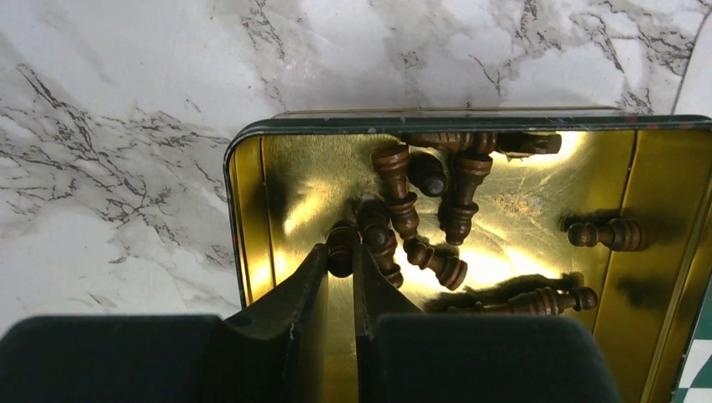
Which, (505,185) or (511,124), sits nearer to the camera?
(511,124)

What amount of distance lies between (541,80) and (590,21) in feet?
0.10

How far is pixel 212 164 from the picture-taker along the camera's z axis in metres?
0.17

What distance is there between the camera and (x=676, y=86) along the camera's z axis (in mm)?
159

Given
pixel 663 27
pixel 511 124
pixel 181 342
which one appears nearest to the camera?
pixel 181 342

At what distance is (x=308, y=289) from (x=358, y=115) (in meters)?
0.09

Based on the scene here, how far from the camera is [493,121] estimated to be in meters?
0.12

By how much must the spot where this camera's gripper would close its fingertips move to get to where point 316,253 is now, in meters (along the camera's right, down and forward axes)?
(-0.008, -0.002, -0.022)

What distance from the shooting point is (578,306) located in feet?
0.58

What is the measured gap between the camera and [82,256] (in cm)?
18.2

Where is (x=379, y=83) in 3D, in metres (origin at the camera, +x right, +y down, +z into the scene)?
(0.009, -0.053, 0.158)

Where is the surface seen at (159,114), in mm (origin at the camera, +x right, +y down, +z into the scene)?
(-89, -40, 161)

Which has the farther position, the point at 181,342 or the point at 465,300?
the point at 465,300

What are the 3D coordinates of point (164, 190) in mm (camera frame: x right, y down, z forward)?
(-92, -7, 172)

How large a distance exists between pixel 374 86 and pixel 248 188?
2.75 inches

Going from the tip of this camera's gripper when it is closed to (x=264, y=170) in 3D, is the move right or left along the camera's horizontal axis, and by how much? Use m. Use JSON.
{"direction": "left", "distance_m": 0.036}

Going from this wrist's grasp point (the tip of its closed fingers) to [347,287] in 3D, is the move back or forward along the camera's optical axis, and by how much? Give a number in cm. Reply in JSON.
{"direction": "forward", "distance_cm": 3.8}

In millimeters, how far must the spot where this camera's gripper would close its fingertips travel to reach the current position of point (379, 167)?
38

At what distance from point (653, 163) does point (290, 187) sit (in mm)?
159

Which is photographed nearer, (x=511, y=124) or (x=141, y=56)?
(x=511, y=124)

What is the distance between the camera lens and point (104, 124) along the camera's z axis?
16.2 cm

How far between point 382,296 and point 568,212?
12.9 cm

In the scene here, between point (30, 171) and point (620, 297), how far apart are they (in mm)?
288

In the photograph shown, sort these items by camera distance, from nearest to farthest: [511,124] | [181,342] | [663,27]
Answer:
[181,342]
[511,124]
[663,27]

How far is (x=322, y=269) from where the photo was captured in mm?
115

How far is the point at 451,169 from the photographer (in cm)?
16.3

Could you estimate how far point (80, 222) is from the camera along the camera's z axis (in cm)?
17.7
